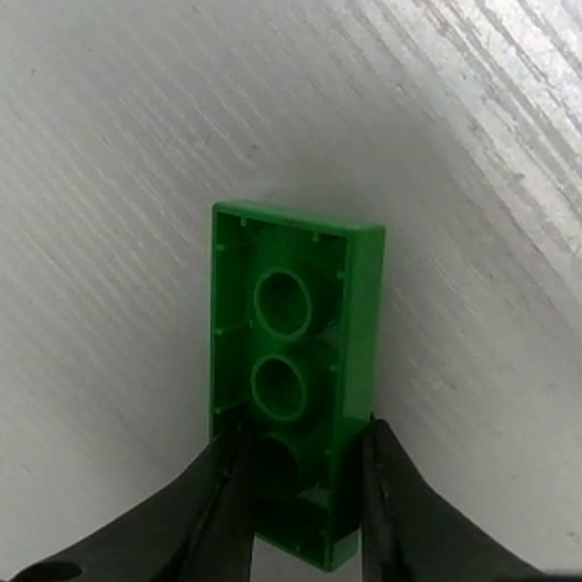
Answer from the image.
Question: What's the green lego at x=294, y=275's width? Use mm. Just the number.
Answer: 30

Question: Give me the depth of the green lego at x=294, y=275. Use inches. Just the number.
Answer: 4.9

